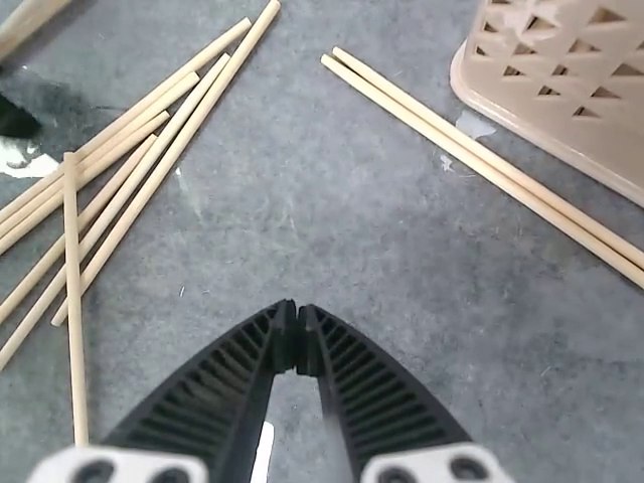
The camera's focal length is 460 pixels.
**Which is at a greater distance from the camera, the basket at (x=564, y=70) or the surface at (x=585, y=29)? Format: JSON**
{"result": "basket at (x=564, y=70)"}

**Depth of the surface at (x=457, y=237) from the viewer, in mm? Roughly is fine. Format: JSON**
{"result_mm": 207}

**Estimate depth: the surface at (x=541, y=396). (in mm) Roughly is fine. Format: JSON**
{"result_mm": 191}

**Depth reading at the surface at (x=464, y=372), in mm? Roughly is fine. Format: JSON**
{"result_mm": 197}

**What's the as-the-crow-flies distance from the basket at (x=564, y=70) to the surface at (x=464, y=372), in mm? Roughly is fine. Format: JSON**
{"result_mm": 124}

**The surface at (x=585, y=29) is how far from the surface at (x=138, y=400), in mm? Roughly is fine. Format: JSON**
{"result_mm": 230}

